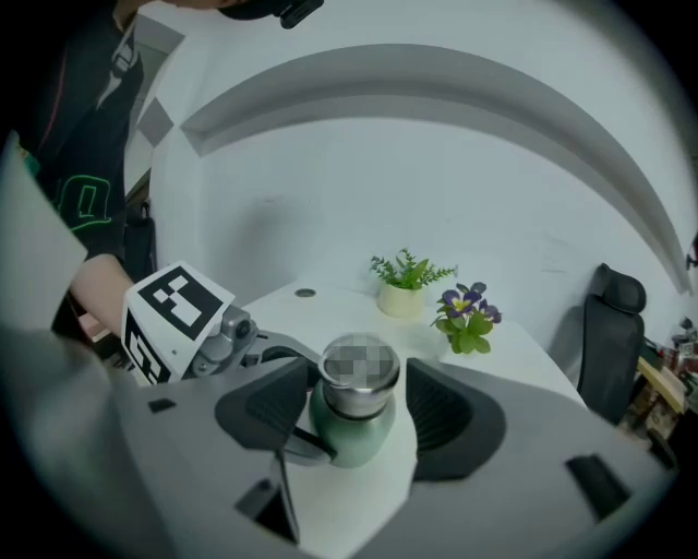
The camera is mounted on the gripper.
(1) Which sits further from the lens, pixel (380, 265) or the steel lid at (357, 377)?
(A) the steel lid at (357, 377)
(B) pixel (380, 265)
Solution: (B) pixel (380, 265)
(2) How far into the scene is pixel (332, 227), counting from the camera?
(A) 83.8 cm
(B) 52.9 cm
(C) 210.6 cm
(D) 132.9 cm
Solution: (B) 52.9 cm
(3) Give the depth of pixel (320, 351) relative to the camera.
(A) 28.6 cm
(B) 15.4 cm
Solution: (A) 28.6 cm
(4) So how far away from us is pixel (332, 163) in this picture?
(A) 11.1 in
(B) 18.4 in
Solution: (B) 18.4 in
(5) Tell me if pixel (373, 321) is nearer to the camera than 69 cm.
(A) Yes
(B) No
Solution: (A) Yes
